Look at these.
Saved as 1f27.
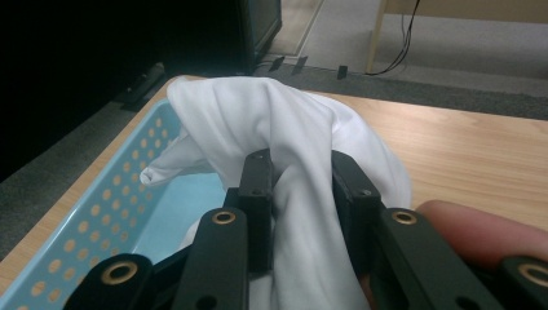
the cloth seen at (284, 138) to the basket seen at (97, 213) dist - 205 mm
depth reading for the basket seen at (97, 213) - 227 mm
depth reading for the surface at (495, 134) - 343 mm
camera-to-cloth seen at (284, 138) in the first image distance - 93 mm
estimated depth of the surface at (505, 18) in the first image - 1238 mm
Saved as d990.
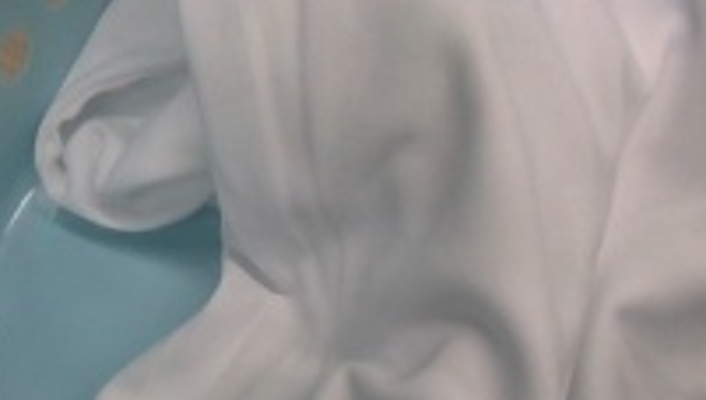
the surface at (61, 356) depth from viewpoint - 124 mm
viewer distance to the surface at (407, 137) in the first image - 349 mm
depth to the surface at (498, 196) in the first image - 286 mm
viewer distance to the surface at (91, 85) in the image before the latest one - 1214 mm
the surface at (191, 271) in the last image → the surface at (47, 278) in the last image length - 25 mm
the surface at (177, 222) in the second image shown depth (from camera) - 133 mm
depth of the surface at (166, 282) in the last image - 129 mm
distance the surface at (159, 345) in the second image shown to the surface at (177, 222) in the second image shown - 27 mm
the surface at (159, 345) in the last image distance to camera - 112 mm
